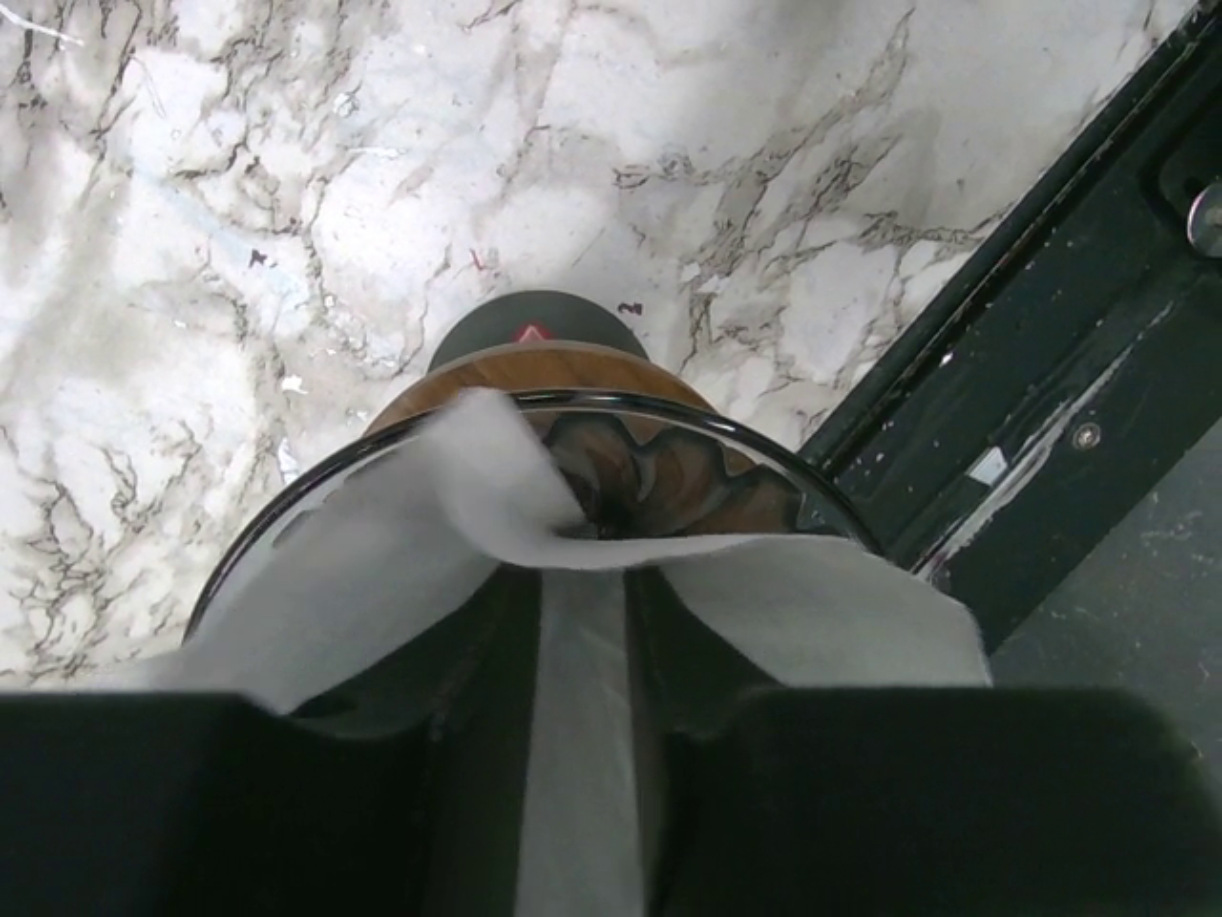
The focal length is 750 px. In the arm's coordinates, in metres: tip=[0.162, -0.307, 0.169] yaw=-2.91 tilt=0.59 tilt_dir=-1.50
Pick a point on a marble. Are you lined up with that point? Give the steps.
Marble: at (260, 195)
Where the gripper would land: (583, 562)
Error right in the picture ≈ -0.103 m
Error up in the picture ≈ 0.078 m
Picture right, in the arm's axes = (cos(yaw), sin(yaw)) = (cos(-2.91), sin(-2.91)) = (-0.973, -0.230)
Picture up, in the arm's axes = (-sin(yaw), cos(yaw)) = (0.230, -0.973)
Move = error right × picture right + error up × picture up = -0.103 × (-0.973, -0.230) + 0.078 × (0.230, -0.973) = (0.118, -0.052) m
Goal = tip + move = (0.162, -0.307) + (0.118, -0.052) = (0.280, -0.359) m
Distance to move = √(0.118² + (-0.052)²) = 0.129 m
Lined up (within 0.02 m)? 0.129 ≥ 0.02, so no
